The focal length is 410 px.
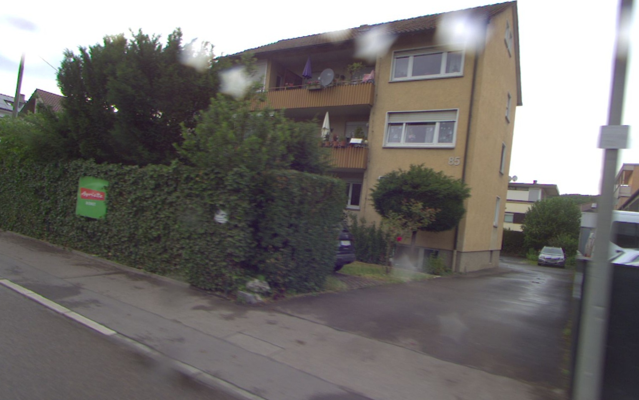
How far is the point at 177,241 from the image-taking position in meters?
7.00

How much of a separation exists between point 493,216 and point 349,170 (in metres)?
7.82

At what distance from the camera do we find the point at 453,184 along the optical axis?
14.1m

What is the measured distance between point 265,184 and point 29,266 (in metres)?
4.48

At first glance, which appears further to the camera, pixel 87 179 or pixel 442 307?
pixel 87 179

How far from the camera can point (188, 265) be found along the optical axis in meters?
6.77

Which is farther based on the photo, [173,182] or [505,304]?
[505,304]

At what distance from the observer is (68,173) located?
9664mm

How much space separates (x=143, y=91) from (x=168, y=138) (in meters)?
1.31

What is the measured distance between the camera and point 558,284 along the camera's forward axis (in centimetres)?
1681

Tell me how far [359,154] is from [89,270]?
12.8 m

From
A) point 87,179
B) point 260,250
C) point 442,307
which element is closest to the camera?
point 260,250

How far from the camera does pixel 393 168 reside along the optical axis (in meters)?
17.8

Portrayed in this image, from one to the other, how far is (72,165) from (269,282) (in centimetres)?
563

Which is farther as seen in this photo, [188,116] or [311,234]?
[188,116]

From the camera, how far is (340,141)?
62.6 ft

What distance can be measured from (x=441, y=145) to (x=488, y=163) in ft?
10.3

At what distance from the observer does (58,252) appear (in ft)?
28.6

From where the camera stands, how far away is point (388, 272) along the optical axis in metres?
12.1

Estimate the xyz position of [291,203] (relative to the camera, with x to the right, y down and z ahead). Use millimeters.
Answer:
(-458, 56, 6798)

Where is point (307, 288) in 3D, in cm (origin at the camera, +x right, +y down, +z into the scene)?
(-22, 155, 742)

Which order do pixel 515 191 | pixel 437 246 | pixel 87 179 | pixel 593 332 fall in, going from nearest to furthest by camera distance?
pixel 593 332 < pixel 87 179 < pixel 437 246 < pixel 515 191

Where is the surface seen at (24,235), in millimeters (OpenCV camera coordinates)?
(-7412, 852, 10294)
